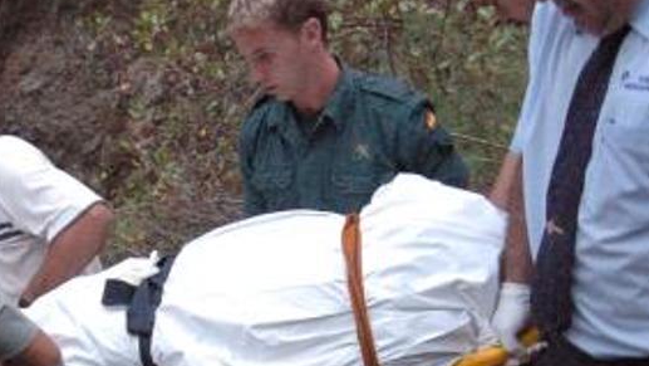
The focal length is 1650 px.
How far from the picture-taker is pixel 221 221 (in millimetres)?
7595

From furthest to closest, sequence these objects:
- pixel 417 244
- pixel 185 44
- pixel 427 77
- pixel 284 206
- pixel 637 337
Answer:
pixel 185 44
pixel 427 77
pixel 284 206
pixel 417 244
pixel 637 337

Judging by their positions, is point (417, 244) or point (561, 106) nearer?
point (561, 106)

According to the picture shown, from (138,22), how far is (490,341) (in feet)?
18.5

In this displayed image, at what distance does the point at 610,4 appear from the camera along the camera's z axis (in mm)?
2505

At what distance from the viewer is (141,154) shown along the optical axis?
8713 mm

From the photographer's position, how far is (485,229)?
11.2 feet

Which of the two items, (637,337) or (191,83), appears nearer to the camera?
(637,337)

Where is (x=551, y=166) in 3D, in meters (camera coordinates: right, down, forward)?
(0.38, -0.03, 2.77)

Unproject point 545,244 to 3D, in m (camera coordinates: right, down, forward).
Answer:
(0.37, 0.10, 2.78)

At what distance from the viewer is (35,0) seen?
1162cm

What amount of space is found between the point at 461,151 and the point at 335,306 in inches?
119

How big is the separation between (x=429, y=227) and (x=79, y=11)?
8232 millimetres

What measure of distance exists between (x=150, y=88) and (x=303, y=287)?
6364mm

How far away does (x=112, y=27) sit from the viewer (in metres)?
10.7

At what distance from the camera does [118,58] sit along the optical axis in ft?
35.6

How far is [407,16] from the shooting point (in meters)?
6.82

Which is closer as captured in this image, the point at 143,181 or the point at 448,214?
the point at 448,214

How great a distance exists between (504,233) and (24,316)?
3.39 feet

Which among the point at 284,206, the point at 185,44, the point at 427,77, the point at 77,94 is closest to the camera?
the point at 284,206

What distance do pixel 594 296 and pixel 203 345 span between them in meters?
1.03

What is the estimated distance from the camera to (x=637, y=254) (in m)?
2.58

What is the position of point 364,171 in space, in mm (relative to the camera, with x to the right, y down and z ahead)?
(94, -26, 3859)
